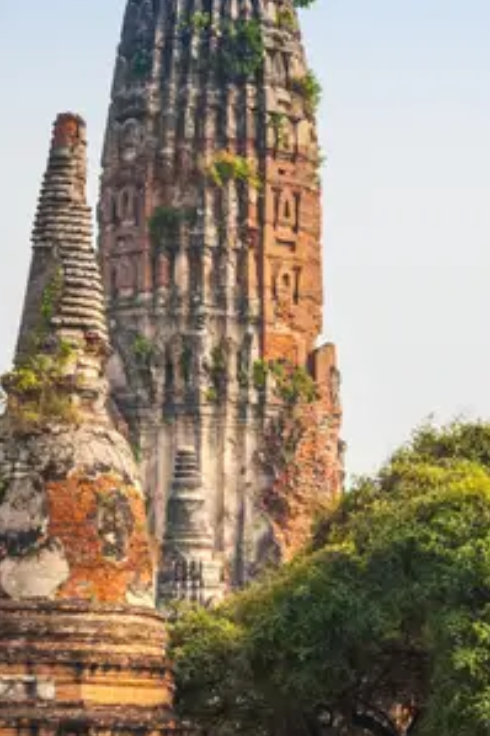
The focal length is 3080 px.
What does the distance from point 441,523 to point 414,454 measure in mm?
9770

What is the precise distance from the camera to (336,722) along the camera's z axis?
54.4 metres

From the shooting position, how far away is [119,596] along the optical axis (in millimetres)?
47785

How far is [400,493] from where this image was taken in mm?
55980

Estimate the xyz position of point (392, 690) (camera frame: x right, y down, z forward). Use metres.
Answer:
(2.51, 5.48, 52.25)

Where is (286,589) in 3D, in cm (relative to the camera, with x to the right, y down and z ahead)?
(71, 377, 5238)

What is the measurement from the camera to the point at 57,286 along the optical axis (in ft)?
169

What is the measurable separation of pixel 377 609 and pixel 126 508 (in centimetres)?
479

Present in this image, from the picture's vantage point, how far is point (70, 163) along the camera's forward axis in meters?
53.5

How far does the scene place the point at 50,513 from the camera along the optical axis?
4728cm

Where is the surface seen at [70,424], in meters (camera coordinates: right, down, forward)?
(-2.75, 0.89, 48.46)

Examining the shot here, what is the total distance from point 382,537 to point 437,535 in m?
1.25

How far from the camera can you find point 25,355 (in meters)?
50.6

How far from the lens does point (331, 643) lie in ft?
167

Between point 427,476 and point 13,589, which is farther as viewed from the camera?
point 427,476

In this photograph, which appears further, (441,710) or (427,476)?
(427,476)

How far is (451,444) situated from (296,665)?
10574mm

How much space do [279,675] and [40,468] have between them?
256 inches

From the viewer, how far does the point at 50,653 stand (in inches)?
1832

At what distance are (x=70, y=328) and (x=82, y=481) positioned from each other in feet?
14.4
